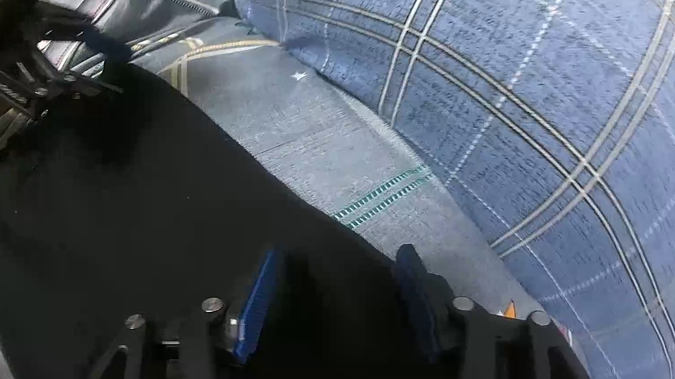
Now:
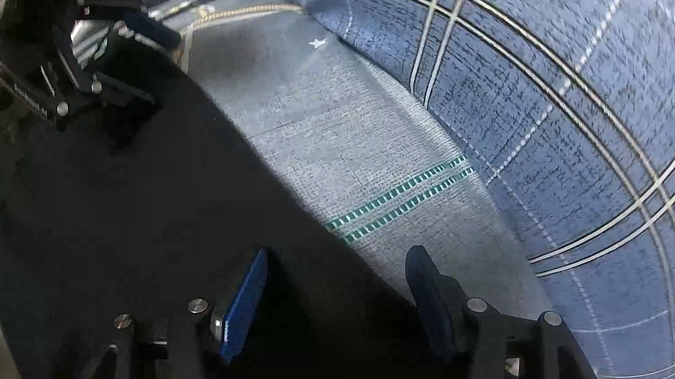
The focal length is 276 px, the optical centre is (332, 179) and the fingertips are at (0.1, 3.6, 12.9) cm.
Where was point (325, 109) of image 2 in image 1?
[313, 131]
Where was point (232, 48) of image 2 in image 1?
[226, 79]
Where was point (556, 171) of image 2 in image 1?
[500, 165]
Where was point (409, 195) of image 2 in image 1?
[386, 195]
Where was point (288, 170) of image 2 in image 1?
[290, 180]
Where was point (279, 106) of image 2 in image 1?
[275, 129]
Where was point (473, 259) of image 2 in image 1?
[442, 243]
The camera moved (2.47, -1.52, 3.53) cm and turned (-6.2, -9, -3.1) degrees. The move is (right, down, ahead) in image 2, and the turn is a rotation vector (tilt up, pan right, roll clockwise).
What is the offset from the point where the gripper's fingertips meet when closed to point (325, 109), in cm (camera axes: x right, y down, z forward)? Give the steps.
Match in image 1: (313, 131)
Lens distortion: small
Without the rotation = (313, 131) rotated by (6.2, 9, 3.1) degrees = (360, 100)
Shift in x = 360 - 325 = 35 px
Pixels from centre = 360 - 332 = 28 px
Depth = (focal length * move right - pixels from centre * move ahead) / shift = (276 * 2.47 - 28 * 3.53) / 35 = (681.72 - 98.84) / 35 = 582.88 / 35 = 16.7 cm
Right of the camera = (x - centre x) * depth / focal length = (325 - 332) * 16.7 / 276 = -0.4 cm
Down from the camera = (y - centre y) * depth / focal length = (109 - 179) * 16.7 / 276 = -4.2 cm
From the fingertips = (right, down, depth) - fingertips = (-0.4, -4.2, 16.7) - (0.1, 3.6, 12.9) = (-0.5, -7.8, 3.8) cm
Between the fingers? no
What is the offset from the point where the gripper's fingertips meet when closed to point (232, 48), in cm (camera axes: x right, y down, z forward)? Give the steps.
Match in image 1: (226, 79)
Lens distortion: noticeable, but triangulation still works here
Without the rotation = (226, 79) rotated by (6.2, 9, 3.1) degrees = (276, 45)
Shift in x = 276 - 232 = 44 px
Pixels from centre = 276 - 332 = -56 px
Depth = (focal length * move right - pixels from centre * move ahead) / shift = (276 * 2.47 - (-56) * 3.53) / 44 = (681.72 - (-197.68)) / 44 = 879.4 / 44 = 20.0 cm
Right of the camera ~ -8.4 cm
Down from the camera ~ -10.9 cm
From the fingertips = (right, down, depth) - fingertips = (-8.4, -10.9, 20.0) - (0.1, 3.6, 12.9) = (-8.5, -14.5, 7.1) cm
Between the fingers? no
